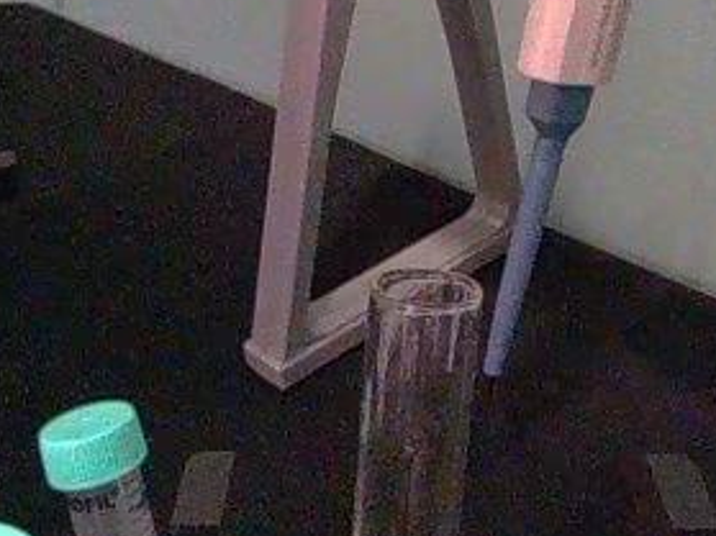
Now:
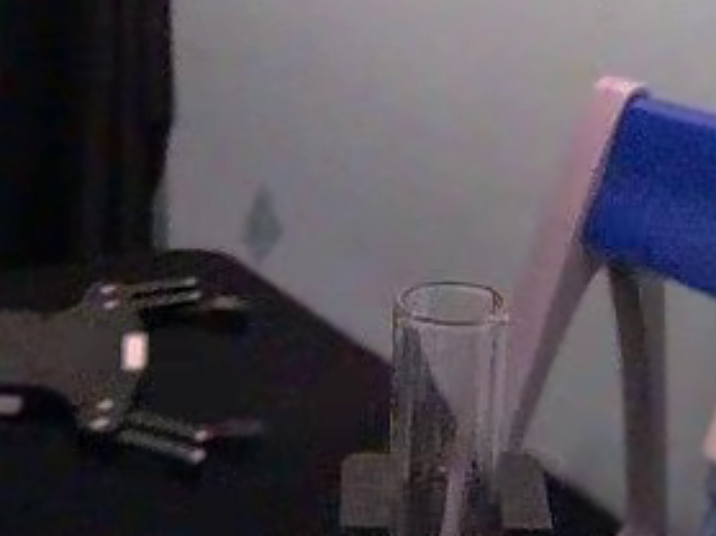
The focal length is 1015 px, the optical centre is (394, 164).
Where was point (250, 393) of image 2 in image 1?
[59, 140]
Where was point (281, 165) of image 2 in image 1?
out of view
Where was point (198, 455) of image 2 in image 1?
out of view
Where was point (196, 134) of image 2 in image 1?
out of view
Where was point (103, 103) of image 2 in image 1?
out of view
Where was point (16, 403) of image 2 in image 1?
out of view
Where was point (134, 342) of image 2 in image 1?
out of view
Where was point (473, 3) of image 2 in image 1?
out of view
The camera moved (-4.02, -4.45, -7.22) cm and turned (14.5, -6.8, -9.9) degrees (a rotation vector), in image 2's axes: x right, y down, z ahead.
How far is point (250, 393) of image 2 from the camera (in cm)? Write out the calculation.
Same point in image 1: (59, 140)
Lens distortion: small
Without the rotation = (59, 140) rotated by (-14.5, 6.8, 9.9) degrees = (170, 350)
Shift in x = 170 - 250 = -80 px
Pixels from centre = 170 - 394 = -224 px
Depth = (focal length × move right - pixels from centre × move ahead) / shift = (1015 × (-4.02) - (-224) × (-7.22)) / (-80) = (-4080.3 - 1617.28) / (-80) = -5697.58 / (-80) = 71.2 cm
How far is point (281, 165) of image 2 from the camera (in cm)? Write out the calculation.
Same point in image 1: out of view, so can't triangulate
Estimated depth ≈ 90.0 cm
